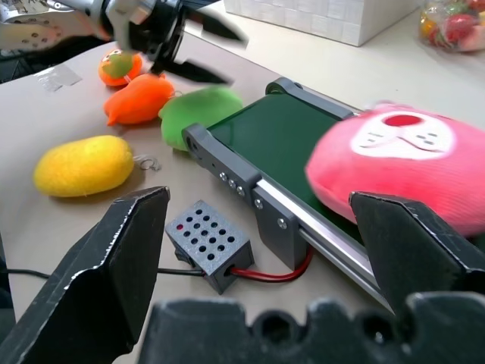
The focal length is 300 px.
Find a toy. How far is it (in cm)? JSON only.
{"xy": [89, 166], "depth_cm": 28.6}
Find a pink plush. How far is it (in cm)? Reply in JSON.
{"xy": [402, 151], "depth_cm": 14.8}
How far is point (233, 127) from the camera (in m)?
0.26
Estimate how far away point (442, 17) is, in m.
0.40
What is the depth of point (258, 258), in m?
0.24
